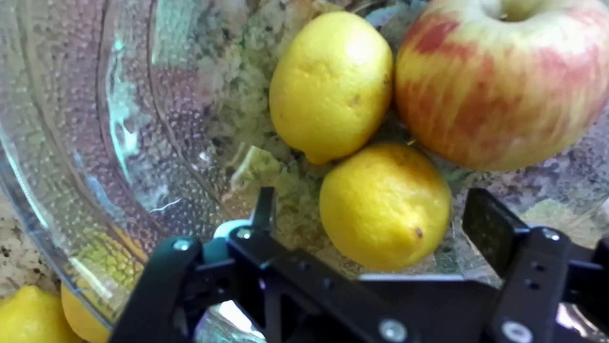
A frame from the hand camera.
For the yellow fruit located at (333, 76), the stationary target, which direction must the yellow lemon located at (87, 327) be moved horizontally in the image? right
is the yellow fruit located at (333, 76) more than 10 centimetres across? no
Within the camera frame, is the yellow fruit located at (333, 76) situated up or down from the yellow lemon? up
